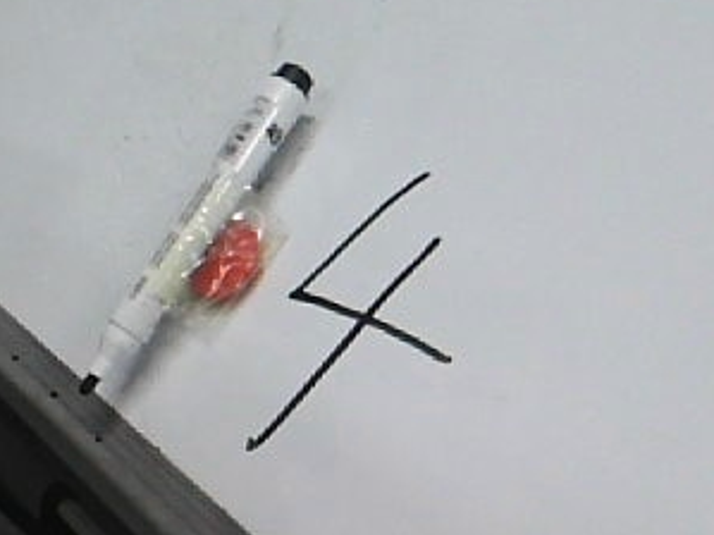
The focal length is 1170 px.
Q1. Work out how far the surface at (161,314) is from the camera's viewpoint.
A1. 39.0 cm.

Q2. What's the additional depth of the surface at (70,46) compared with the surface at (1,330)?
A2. Roughly 6.9 cm farther from the camera.

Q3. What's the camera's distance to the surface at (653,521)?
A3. It's roughly 28.7 cm from the lens.

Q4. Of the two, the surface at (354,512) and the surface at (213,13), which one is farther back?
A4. That would be the surface at (213,13).

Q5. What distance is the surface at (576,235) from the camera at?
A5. About 33.6 cm.

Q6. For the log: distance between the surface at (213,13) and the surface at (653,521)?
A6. Just about 27.2 cm.

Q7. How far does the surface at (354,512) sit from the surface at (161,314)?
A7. approx 10.5 cm

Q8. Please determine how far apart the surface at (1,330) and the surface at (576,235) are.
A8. About 22.3 cm apart.

